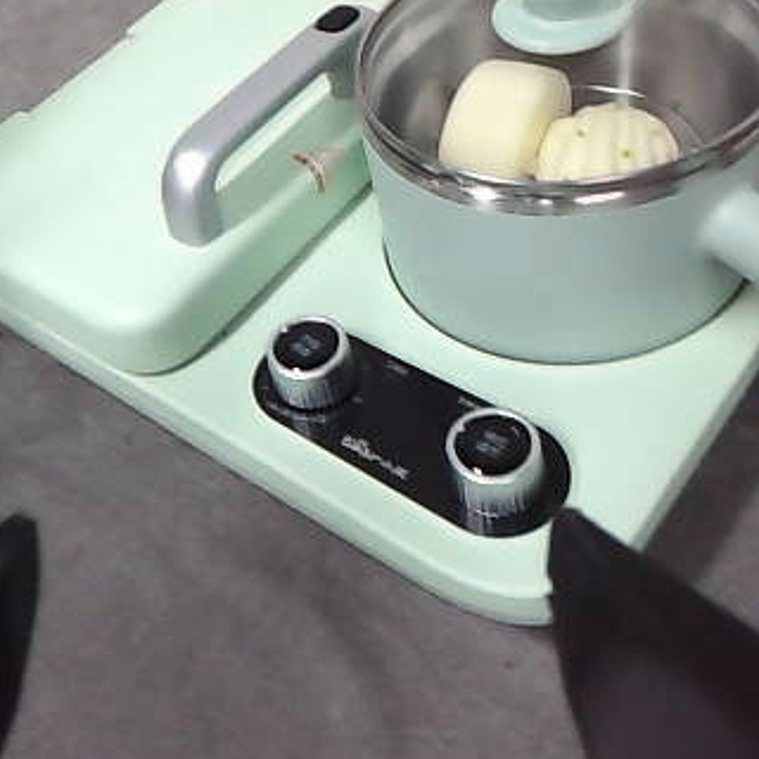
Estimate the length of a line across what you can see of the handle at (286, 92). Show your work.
Actual size ≈ 13.3 cm
Edges: (167, 219), (366, 9)
Apparent size = sqrt((366 - 167)^2 + (219 - 9)^2) = 289 px
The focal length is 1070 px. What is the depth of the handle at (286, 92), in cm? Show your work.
Depth = focal length * actual size / apparent size = 1070 * 13.3 / 289 = 49.2 cm
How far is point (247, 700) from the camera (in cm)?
40.2
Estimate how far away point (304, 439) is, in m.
0.410
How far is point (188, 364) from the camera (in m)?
0.448
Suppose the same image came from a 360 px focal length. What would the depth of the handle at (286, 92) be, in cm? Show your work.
Depth = focal length * actual size / apparent size = 360 * 13.3 / 289 = 16.6 cm
